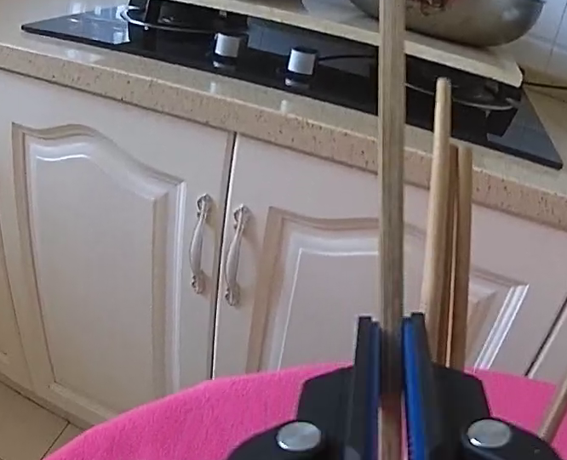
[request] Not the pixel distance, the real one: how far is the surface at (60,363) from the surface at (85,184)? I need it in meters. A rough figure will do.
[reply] About 0.40m.
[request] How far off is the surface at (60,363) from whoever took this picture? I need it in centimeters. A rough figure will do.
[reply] About 87cm.
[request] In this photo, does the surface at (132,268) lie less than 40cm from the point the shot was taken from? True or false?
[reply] False.
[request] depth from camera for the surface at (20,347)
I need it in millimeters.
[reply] About 900mm.
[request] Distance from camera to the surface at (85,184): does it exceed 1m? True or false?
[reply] False.
